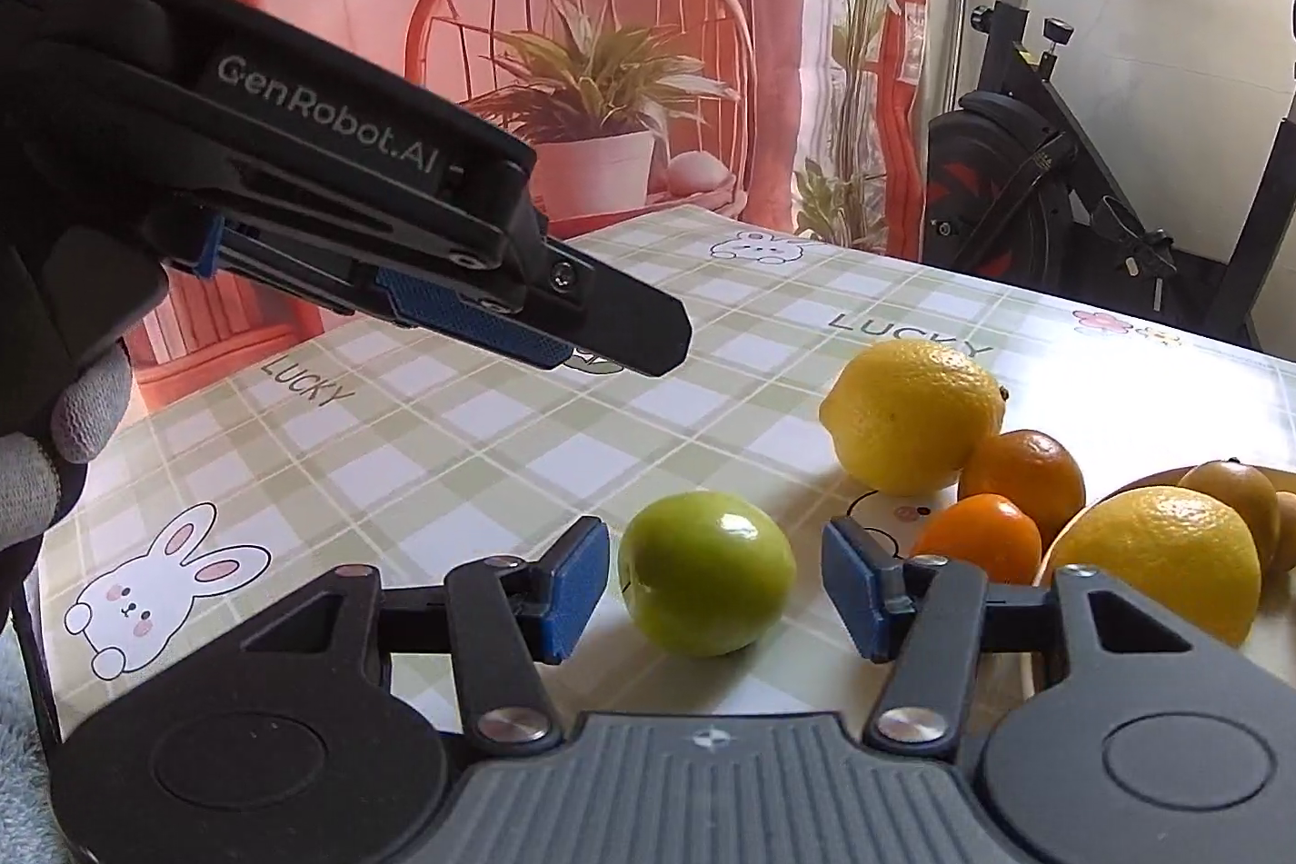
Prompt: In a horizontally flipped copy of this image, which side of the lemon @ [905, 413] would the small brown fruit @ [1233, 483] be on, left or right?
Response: left

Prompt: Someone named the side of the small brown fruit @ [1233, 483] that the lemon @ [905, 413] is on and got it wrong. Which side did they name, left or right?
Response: right

